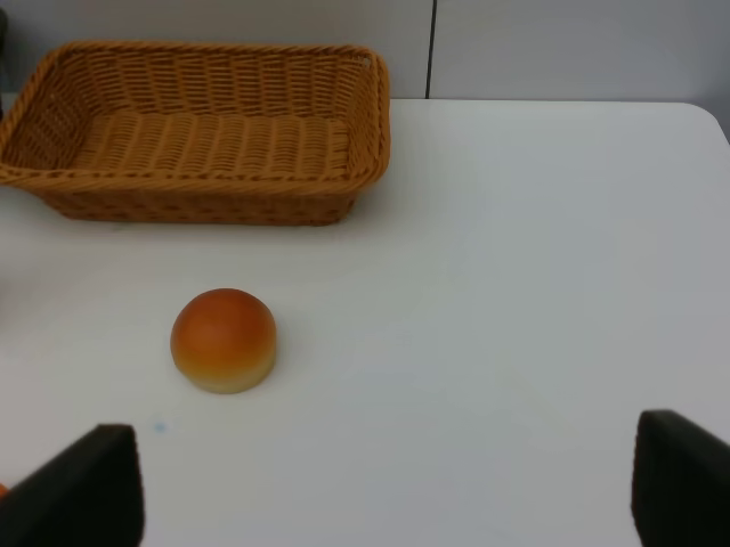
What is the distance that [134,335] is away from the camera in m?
0.470

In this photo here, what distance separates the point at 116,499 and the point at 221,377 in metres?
0.308

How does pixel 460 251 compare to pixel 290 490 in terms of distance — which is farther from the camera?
pixel 460 251

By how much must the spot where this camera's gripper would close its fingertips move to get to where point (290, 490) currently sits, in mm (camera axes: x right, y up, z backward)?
(-46, -90, -273)

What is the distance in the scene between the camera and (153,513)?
0.384 metres

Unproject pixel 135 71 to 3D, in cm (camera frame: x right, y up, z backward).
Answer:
(-19.8, 18.1, -60.4)

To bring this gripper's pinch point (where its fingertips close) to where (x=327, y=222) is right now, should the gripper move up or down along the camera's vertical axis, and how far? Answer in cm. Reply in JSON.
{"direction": "up", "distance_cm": 7.5}

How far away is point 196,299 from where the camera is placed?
430 millimetres

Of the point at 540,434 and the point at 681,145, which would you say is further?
the point at 681,145

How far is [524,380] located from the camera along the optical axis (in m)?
0.445

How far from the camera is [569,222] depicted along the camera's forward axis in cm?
54.8

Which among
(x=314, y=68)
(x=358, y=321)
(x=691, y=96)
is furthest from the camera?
(x=691, y=96)

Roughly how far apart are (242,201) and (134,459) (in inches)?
15.64

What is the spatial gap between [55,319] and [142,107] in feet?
0.769

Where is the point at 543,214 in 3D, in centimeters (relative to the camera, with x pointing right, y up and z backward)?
(14.5, 5.2, -55.4)

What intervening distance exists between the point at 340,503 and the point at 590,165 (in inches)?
14.61

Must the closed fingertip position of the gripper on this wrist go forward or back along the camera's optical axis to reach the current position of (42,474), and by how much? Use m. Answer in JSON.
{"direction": "back", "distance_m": 0.022}

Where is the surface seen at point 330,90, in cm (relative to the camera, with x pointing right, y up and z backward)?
(-2.9, 16.8, -61.5)

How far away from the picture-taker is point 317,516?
0.382m

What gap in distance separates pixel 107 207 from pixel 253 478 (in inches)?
9.66

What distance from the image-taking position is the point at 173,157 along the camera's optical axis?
0.590 meters

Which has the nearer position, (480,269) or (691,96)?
(480,269)

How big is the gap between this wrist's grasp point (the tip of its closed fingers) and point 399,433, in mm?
305

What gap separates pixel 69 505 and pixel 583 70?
2.095ft

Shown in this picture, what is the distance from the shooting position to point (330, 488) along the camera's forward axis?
39.4 centimetres

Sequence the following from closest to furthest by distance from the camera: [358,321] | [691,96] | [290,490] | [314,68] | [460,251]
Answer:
1. [290,490]
2. [358,321]
3. [460,251]
4. [314,68]
5. [691,96]

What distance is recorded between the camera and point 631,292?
497 millimetres
